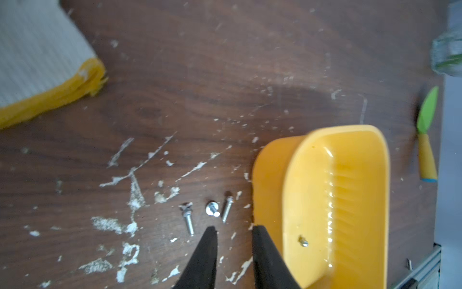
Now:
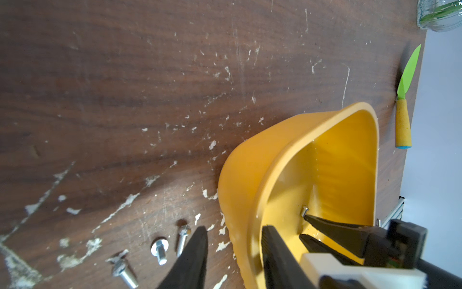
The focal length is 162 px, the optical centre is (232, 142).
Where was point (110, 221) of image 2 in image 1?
[186, 177]
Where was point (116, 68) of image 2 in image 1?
[207, 80]
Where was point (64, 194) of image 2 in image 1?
[167, 151]
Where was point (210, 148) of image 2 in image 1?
[253, 141]
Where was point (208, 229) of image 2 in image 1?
[245, 207]
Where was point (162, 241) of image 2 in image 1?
[214, 204]
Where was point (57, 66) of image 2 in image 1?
[181, 75]
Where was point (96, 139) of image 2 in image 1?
[189, 120]
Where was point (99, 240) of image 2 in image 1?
[178, 189]
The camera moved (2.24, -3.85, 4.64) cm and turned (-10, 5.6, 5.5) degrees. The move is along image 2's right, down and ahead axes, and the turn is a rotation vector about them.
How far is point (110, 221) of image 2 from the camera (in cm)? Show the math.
In image 1: (186, 177)
Lens distortion: small
With the camera's turn undone = (186, 177) rotated by (10, -5.6, -5.5) degrees = (172, 154)
Parallax in y = 154 - 221 = -67 px
Pixels from centre = 154 - 142 = 12 px
Depth = (focal length × move down - pixels from centre × move ahead) / parallax = (162 × (-3.85) - 12 × 4.64) / (-67) = (-623.7 - 55.68) / (-67) = -679.38 / (-67) = 10.1 cm
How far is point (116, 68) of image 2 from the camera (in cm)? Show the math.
In image 1: (207, 80)
Lens distortion: small
With the camera's turn undone = (207, 80) rotated by (10, -5.6, -5.5) degrees = (179, 47)
Parallax in x = 179 - 116 = 63 px
Pixels from centre = 179 - 232 = -53 px
Depth = (focal length × move right - pixels from centre × move ahead) / parallax = (162 × 2.24 - (-53) × 4.64) / 63 = (362.88 - (-245.92)) / 63 = 608.8 / 63 = 9.7 cm
